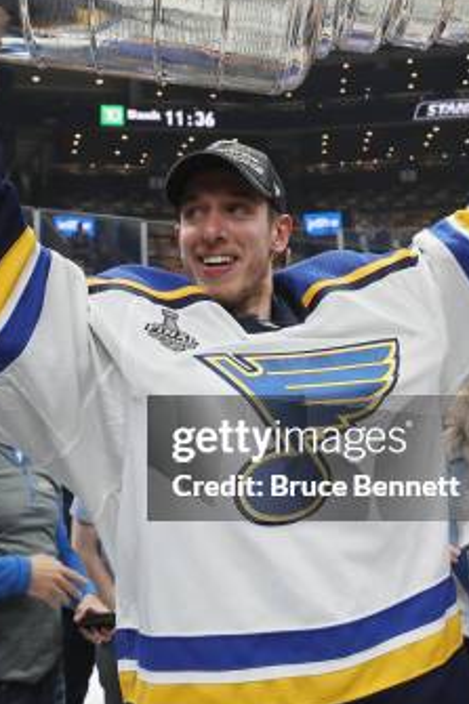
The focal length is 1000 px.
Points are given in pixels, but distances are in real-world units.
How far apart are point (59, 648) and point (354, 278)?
1250mm

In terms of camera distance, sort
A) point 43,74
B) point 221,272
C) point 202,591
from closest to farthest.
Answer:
point 202,591 < point 221,272 < point 43,74

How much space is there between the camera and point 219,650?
38.6 inches

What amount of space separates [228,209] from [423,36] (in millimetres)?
433

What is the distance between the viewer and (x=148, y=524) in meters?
1.03

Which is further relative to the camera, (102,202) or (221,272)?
(102,202)

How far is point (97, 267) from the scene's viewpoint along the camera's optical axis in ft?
19.2

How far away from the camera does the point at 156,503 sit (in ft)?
3.40

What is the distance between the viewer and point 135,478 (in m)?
1.05

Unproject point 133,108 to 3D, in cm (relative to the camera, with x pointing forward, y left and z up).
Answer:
(1484, 154, 370)

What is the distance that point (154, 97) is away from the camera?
1495 centimetres

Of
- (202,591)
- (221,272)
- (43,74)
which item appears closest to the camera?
(202,591)

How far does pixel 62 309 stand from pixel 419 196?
16.4 m

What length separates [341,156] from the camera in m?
17.0

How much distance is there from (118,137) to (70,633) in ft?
47.2

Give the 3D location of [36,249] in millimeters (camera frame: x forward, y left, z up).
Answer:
(979, 195, 102)

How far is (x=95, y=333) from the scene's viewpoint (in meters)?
1.04

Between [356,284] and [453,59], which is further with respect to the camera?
[453,59]

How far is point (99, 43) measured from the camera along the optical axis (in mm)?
852

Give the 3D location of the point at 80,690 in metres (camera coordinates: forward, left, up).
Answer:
(2.63, 0.39, -0.85)

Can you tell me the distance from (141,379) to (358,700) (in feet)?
1.23

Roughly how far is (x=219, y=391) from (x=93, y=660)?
1.81 m

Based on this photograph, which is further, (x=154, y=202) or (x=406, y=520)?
(x=154, y=202)
